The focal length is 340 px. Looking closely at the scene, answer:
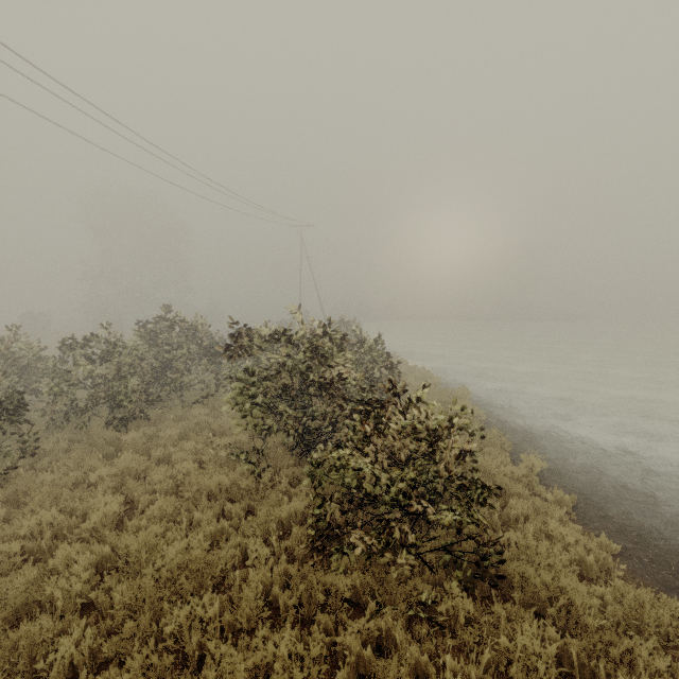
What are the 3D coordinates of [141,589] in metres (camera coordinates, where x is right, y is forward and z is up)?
(-2.50, 4.29, -3.16)

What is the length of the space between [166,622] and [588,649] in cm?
490

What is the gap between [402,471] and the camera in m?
4.61

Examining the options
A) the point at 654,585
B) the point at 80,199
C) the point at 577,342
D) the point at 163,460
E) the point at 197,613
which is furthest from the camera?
the point at 80,199

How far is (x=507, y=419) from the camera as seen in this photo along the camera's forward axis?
38.6 feet

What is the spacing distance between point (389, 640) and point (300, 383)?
4691mm

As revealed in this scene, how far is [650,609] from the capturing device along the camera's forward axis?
4.29 metres

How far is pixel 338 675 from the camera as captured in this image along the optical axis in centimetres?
355

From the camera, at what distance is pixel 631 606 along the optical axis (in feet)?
13.7

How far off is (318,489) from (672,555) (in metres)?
5.99

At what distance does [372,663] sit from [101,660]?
319 centimetres

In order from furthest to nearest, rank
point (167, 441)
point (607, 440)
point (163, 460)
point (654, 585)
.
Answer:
point (607, 440)
point (167, 441)
point (163, 460)
point (654, 585)

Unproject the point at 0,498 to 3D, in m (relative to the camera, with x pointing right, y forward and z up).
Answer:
(-6.48, 6.49, -3.03)

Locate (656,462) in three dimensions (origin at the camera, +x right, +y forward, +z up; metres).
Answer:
(8.21, 8.80, -3.18)

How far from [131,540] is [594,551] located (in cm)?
705

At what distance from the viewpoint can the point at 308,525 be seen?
5.94 metres

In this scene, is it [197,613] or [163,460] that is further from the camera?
[163,460]

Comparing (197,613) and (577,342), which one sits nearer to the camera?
(197,613)

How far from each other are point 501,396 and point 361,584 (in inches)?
473
